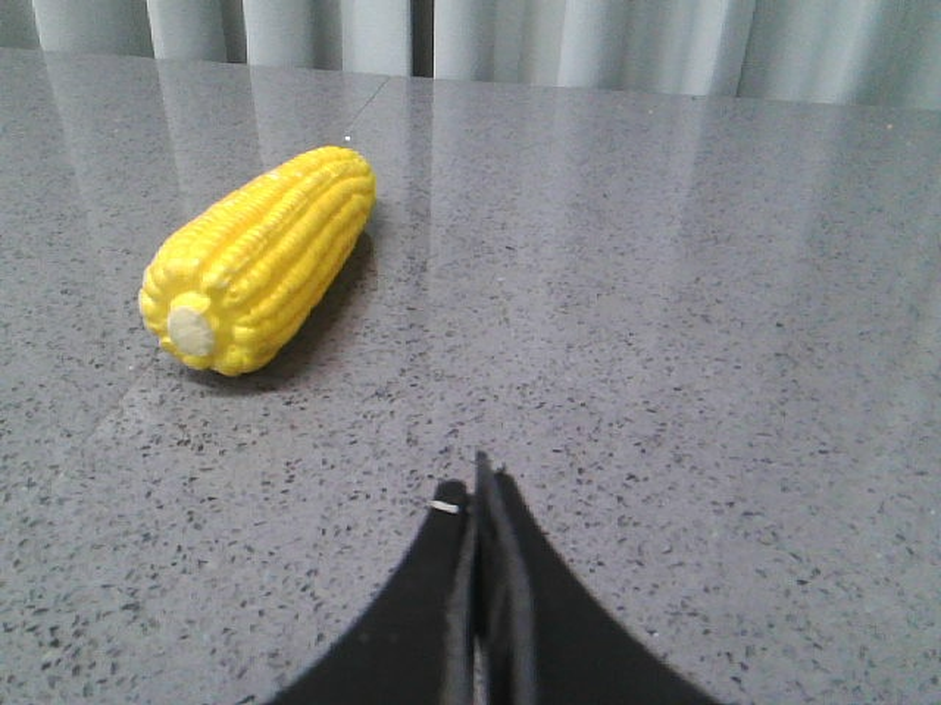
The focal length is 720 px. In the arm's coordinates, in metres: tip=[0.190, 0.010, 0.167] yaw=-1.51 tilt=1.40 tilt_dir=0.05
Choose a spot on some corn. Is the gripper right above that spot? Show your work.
Corn: at (233, 282)
Where the gripper would land: below the image
Error right in the image ≈ -0.075 m
Error up in the image ≈ 0.117 m
Image right, in the arm's axes = (cos(yaw), sin(yaw)) = (cos(-1.51), sin(-1.51)) = (0.061, -0.998)
Image up, in the arm's axes = (-sin(yaw), cos(yaw)) = (0.998, 0.061)
Move = error right * image right + error up * image up = -0.075 * (0.061, -0.998) + 0.117 * (0.998, 0.061) = (0.112, 0.082) m
New position = tip + move = (0.190, 0.010) + (0.112, 0.082) = (0.302, 0.092) m
Distance to move = sqrt(0.112^2 + 0.082^2) = 0.139 m
Lined up (within 0.02 m)? 0.139 >= 0.02, so no
